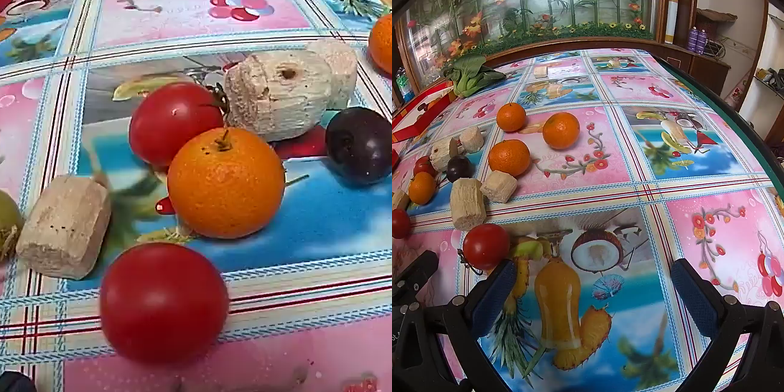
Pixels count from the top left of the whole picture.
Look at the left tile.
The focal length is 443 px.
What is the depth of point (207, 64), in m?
0.20
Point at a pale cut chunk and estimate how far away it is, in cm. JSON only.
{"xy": [65, 236], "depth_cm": 11.9}
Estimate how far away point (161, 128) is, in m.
0.14
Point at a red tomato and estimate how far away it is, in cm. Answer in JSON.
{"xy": [164, 303], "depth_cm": 10.2}
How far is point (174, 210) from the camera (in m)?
0.14
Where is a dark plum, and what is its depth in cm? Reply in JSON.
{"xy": [363, 146], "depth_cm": 14.2}
